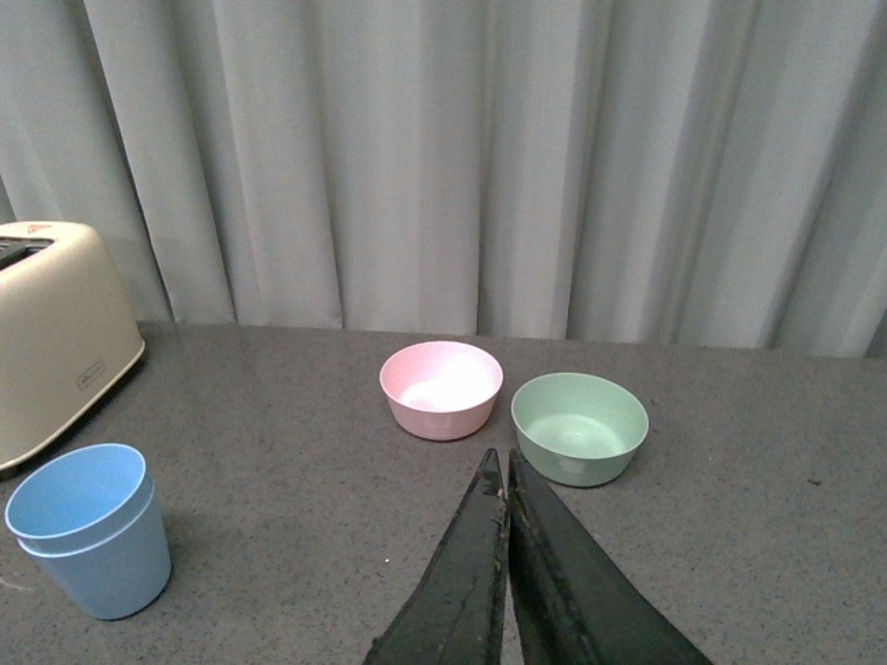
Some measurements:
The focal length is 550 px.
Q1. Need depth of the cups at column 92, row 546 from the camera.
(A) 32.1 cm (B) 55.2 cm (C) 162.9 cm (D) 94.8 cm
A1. (A) 32.1 cm

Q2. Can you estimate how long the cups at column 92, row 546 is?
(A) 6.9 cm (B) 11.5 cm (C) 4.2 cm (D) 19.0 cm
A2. (B) 11.5 cm

